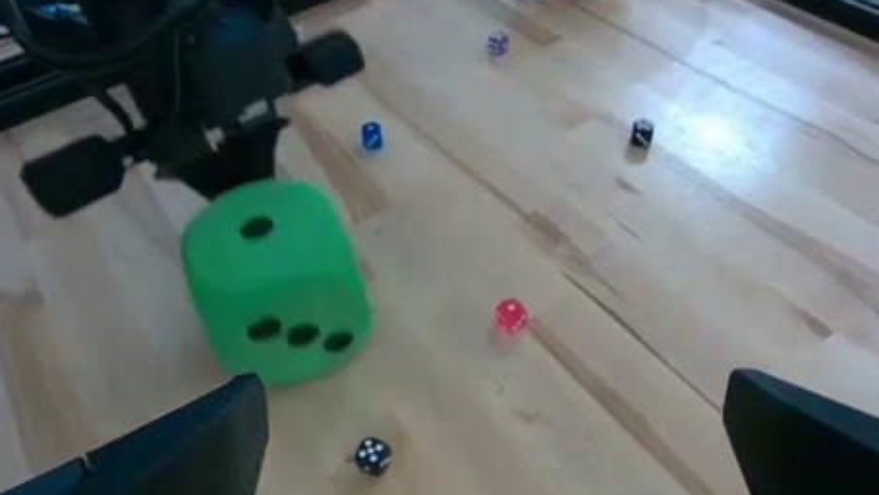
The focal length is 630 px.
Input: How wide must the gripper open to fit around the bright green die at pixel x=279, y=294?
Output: ~7.7 centimeters
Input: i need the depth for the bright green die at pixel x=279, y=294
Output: ~29.0 centimeters
